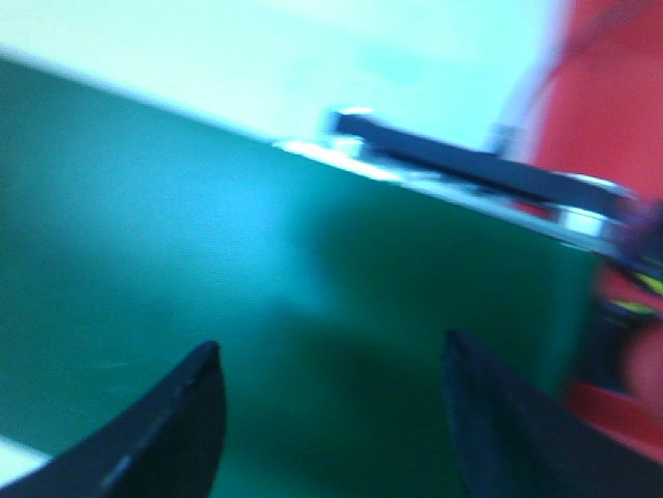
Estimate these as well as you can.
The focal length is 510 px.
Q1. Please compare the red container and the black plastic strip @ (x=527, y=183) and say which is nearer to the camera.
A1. The black plastic strip

